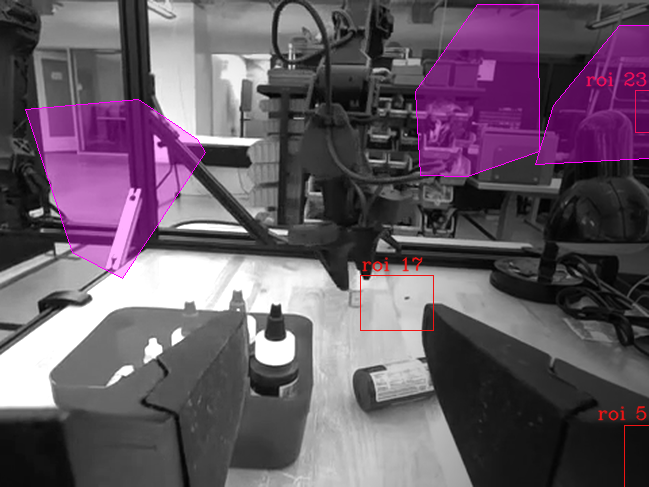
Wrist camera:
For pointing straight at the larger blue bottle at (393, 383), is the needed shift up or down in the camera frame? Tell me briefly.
Down.
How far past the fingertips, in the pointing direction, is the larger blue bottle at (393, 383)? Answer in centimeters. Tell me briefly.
21.8 cm ahead.
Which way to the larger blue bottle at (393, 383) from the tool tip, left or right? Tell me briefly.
Right, judging by the image.
